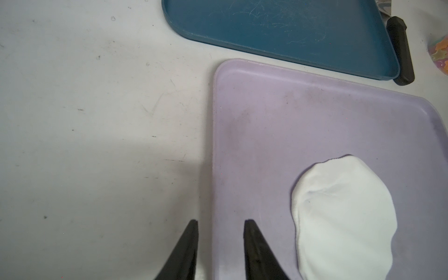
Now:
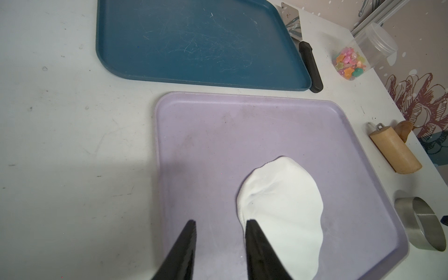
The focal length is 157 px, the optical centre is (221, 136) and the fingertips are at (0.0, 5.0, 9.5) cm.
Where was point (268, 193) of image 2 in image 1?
[328, 195]
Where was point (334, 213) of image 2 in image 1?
[408, 238]
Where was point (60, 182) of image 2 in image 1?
[119, 135]
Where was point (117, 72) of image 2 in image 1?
[179, 30]
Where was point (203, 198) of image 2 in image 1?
[255, 183]
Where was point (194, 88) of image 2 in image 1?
[257, 58]
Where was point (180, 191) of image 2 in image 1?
[231, 170]
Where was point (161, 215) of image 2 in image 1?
[211, 191]
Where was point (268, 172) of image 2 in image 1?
[331, 170]
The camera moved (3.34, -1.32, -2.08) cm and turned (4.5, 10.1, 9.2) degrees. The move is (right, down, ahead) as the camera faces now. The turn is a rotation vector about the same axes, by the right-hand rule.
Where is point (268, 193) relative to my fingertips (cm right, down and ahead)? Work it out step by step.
In image 1: (328, 195)
Lens distortion: small
With the camera's turn undone = (328, 195) rotated by (-4.5, -10.1, -9.2) degrees = (302, 188)
Parallax in x = 302 - 268 = 34 px
Pixels from centre = 302 - 221 = 81 px
Depth = (focal length * move right - pixels from centre * move ahead) / parallax = (157 * 3.34 - 81 * (-2.08)) / 34 = (524.38 - (-168.48)) / 34 = 692.86 / 34 = 20.4 cm
Right of the camera: about 6.1 cm
Down from the camera: about 6.9 cm
From the fingertips = (right, down, depth) - fingertips = (6.1, 6.9, 20.4) - (0.0, 5.0, 9.5) = (6.1, 1.9, 10.9) cm
Between the fingers? no
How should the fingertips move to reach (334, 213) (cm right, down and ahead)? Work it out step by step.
In image 1: (408, 238)
Lens distortion: small
With the camera's turn undone = (408, 238) rotated by (-4.5, -10.1, -9.2) degrees = (370, 211)
Parallax in x = 370 - 334 = 36 px
Pixels from centre = 370 - 221 = 149 px
Depth = (focal length * move right - pixels from centre * move ahead) / parallax = (157 * 3.34 - 149 * (-2.08)) / 36 = (524.38 - (-309.92)) / 36 = 834.3 / 36 = 23.2 cm
Right of the camera: about 16.7 cm
Down from the camera: about 10.7 cm
From the fingertips = (right, down, depth) - fingertips = (16.7, 10.7, 23.2) - (0.0, 5.0, 9.5) = (16.7, 5.7, 13.7) cm
Between the fingers? no
